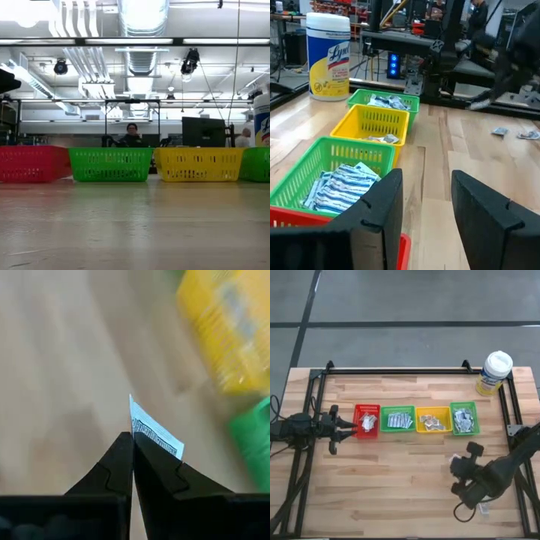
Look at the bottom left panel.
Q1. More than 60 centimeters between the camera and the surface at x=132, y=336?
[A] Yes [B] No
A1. B

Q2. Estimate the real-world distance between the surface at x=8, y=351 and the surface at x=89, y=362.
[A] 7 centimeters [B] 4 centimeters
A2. A

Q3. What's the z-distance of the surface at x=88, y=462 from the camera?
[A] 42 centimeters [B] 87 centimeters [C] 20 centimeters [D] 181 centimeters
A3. C

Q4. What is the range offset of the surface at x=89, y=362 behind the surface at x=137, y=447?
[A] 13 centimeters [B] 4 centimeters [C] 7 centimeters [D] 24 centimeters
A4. A

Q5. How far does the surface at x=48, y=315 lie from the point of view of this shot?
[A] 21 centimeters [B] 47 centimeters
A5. A

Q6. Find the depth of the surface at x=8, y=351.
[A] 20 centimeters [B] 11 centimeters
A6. A

